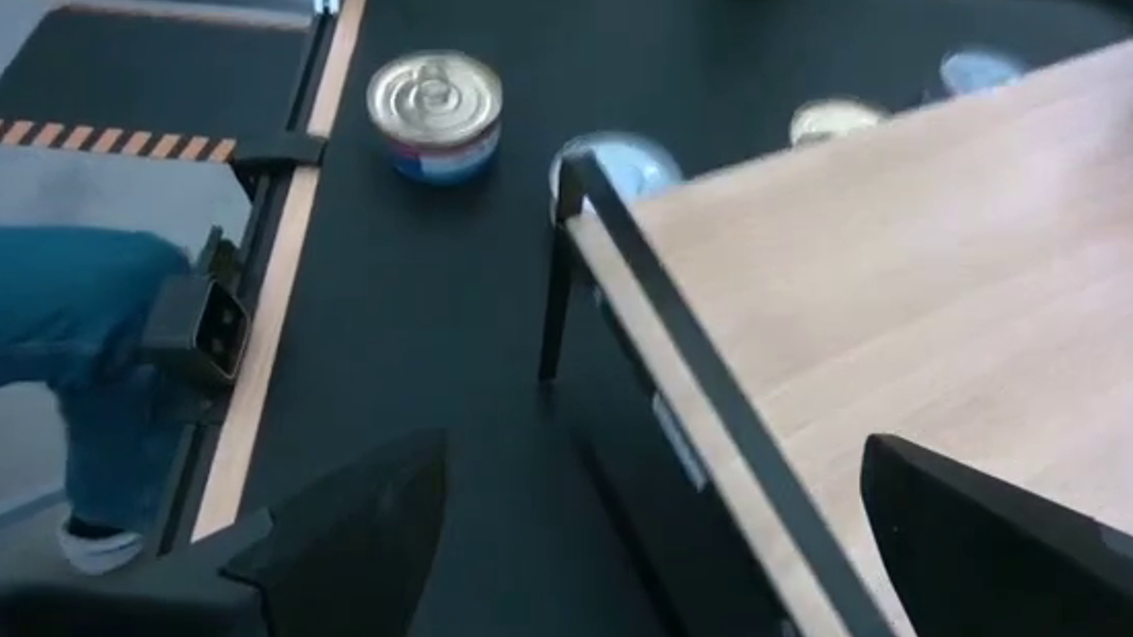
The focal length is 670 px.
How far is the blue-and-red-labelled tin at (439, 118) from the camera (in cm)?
42.3
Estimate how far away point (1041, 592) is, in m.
0.070
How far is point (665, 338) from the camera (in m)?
0.238
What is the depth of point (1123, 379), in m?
0.249
